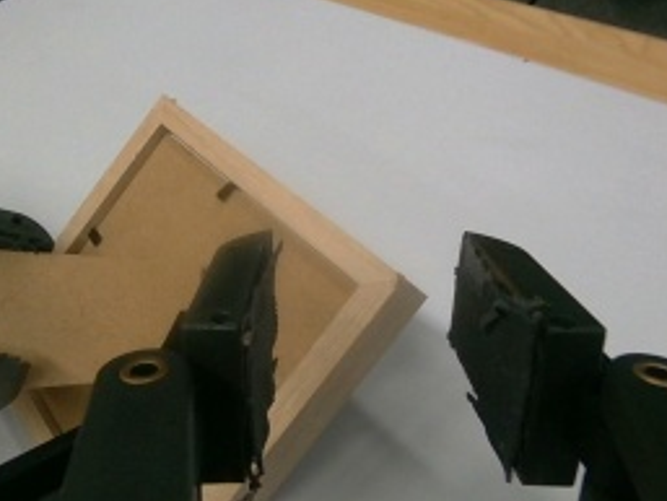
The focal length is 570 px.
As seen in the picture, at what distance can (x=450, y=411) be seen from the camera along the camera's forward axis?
206 millimetres

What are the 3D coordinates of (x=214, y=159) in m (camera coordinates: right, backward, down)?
(-0.040, -0.185, -0.030)

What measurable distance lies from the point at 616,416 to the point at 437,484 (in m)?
0.14

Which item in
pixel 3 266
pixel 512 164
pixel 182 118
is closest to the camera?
pixel 3 266

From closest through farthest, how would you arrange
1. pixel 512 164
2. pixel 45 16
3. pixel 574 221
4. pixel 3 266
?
pixel 3 266 < pixel 574 221 < pixel 512 164 < pixel 45 16

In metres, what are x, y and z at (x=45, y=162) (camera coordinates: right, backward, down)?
(-0.167, -0.319, -0.051)

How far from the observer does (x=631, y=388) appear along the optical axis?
0.214 feet

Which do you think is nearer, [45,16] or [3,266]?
[3,266]

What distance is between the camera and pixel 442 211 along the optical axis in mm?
270

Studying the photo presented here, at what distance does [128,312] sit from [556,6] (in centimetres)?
168.3

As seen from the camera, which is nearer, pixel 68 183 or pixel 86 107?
pixel 68 183

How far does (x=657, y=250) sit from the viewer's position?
0.807ft

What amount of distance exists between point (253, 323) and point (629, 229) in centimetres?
23.0

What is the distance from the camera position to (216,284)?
8.0cm

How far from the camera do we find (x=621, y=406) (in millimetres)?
63

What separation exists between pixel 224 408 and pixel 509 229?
0.698ft

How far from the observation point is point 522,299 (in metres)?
0.08

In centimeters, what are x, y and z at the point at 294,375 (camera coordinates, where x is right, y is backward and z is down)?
(-1.1, -15.1, 3.4)

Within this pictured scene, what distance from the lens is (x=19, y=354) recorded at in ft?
0.50

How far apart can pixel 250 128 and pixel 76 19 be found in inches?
8.50

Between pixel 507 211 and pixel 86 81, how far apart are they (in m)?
0.28

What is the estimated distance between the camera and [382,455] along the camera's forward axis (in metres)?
0.20

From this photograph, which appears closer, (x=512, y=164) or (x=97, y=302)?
(x=97, y=302)
